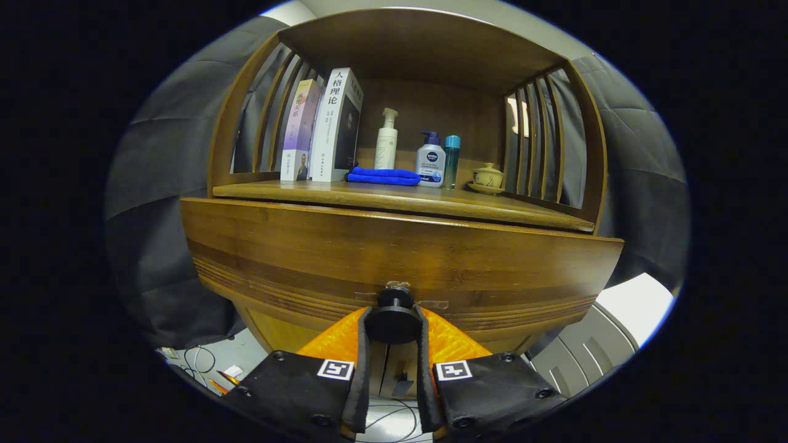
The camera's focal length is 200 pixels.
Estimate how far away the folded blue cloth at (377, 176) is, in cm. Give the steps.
True span ≈ 13.5 cm
Edges: (348, 174), (420, 179)
Span in the image = √((420 − 348)² + (179 − 174)²) = 72 px
Depth = focal length × true span / span in the image = 200 × 13.5 / 72 = 37.5 cm
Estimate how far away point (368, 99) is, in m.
0.454
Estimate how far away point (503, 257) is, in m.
0.143
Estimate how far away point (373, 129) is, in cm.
48.3
